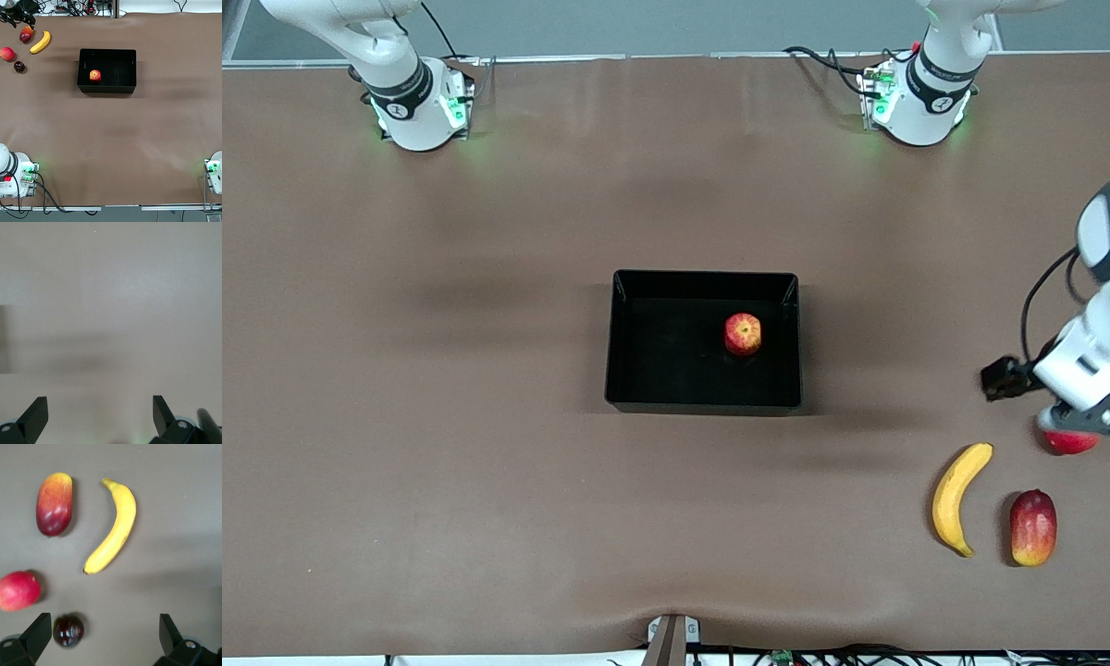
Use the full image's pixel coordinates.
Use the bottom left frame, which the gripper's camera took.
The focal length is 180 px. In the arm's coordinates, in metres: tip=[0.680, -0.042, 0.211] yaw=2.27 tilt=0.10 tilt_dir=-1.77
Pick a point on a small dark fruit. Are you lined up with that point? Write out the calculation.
Small dark fruit: pixel (68, 630)
Where the gripper would land: (118, 582)
Error right in the image ≈ -0.092 m
Error up in the image ≈ -0.081 m
Image right, in the arm's axes = (cos(yaw), sin(yaw)) = (cos(2.27), sin(2.27)) = (-0.644, 0.765)
Image up, in the arm's axes = (-sin(yaw), cos(yaw)) = (-0.765, -0.644)
Move = error right × image right + error up × image up = -0.092 × (-0.644, 0.765) + (-0.081) × (-0.765, -0.644) = (0.121, -0.018) m
Goal = tip + move = (0.680, -0.042) + (0.121, -0.018) = (0.801, -0.060) m
Distance to move = √(0.121² + (-0.018)²) = 0.122 m
Lined up (within 0.02 m)? 0.122 ≥ 0.02, so no
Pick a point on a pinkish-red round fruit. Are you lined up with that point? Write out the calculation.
Pinkish-red round fruit: pixel (17, 590)
Where the gripper would land: (118, 582)
Error right in the image ≈ -0.181 m
Error up in the image ≈ -0.002 m
Image right, in the arm's axes = (cos(yaw), sin(yaw)) = (cos(2.27), sin(2.27)) = (-0.644, 0.765)
Image up, in the arm's axes = (-sin(yaw), cos(yaw)) = (-0.765, -0.644)
Move = error right × image right + error up × image up = -0.181 × (-0.644, 0.765) + (-0.002) × (-0.765, -0.644) = (0.118, -0.137) m
Goal = tip + move = (0.680, -0.042) + (0.118, -0.137) = (0.798, -0.179) m
Distance to move = √(0.118² + (-0.137)²) = 0.181 m
Lined up (within 0.02 m)? 0.181 ≥ 0.02, so no
